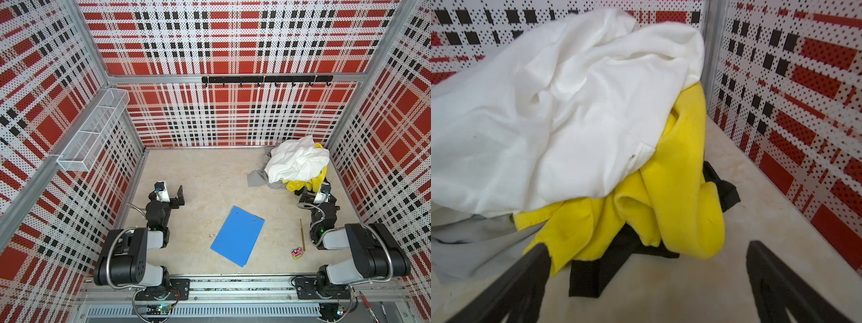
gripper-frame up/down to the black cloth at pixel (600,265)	Down: 0.104 m.
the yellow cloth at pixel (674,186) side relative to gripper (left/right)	Right.
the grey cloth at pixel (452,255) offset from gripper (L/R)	Left: 0.176 m.
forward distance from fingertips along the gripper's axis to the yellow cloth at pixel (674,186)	0.067 m.
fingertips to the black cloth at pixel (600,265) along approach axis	0.065 m.
